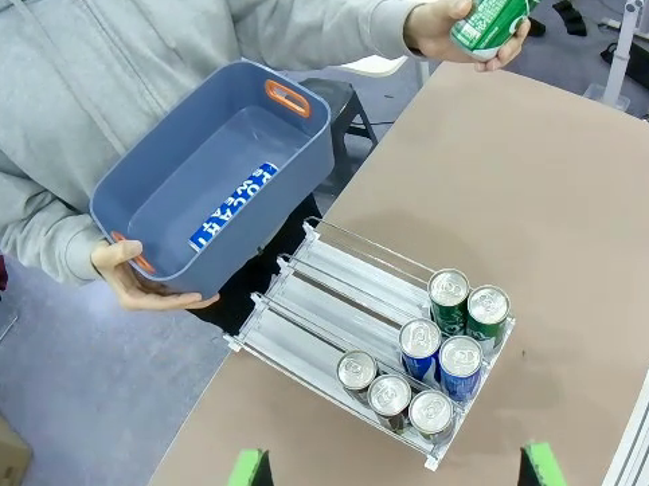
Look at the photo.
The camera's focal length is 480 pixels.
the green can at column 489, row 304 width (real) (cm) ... 5
